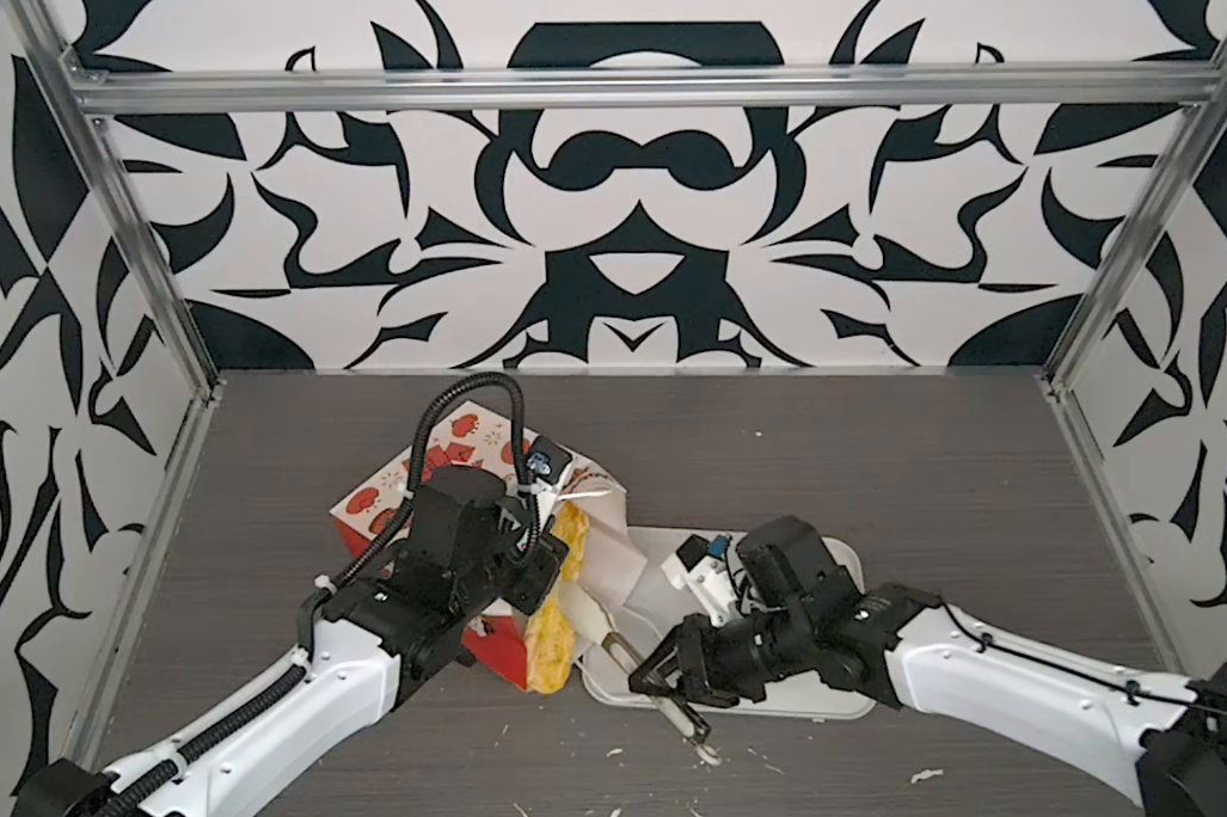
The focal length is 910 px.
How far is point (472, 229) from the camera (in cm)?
111.5
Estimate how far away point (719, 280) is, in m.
1.171
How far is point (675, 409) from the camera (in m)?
1.272
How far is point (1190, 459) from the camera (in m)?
1.003
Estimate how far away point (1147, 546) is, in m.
1.104
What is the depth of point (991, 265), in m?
1.151
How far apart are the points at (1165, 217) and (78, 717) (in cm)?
134.3
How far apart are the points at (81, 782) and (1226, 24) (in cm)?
117.9
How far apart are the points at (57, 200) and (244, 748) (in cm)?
79.4
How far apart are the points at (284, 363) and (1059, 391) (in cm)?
108.4
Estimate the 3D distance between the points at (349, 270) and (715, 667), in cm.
70.4
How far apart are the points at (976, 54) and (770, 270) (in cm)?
33.0
